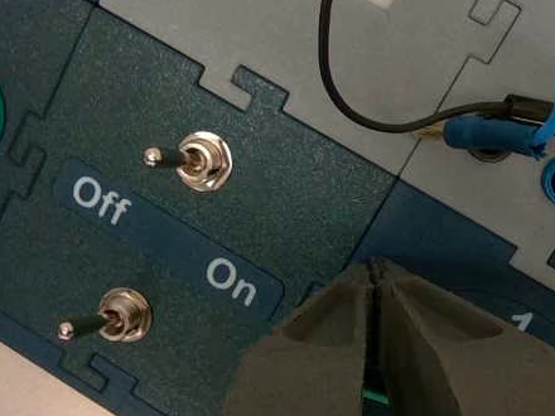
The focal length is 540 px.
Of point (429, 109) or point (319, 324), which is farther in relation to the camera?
point (429, 109)

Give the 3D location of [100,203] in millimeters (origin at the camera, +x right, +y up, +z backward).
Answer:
(-52, 2, -166)

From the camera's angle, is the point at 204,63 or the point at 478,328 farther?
the point at 204,63

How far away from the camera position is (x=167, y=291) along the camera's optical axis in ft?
0.542

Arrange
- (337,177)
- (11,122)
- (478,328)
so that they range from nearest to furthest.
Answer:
1. (478,328)
2. (337,177)
3. (11,122)

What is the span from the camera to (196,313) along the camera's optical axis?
6.45 inches

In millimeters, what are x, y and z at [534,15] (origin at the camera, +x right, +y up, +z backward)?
(65, 49, -128)

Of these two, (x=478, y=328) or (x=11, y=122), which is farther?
(x=11, y=122)

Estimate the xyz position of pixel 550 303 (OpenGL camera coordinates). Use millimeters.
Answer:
(73, -26, -138)

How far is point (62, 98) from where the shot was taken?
16.4 cm

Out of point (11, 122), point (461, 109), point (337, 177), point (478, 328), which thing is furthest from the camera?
point (11, 122)

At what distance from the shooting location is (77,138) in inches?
6.49

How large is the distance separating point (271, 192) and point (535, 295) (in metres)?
0.077

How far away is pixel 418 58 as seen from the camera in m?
0.137

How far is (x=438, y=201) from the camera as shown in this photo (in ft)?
0.463

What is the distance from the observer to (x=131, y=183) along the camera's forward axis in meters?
0.163

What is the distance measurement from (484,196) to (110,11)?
4.61 inches

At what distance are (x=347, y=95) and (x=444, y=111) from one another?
0.029 metres

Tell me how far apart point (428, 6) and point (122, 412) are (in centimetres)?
15.1

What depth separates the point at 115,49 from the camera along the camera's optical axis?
15.8 centimetres

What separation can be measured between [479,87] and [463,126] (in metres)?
0.024

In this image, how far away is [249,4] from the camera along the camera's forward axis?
5.77 inches
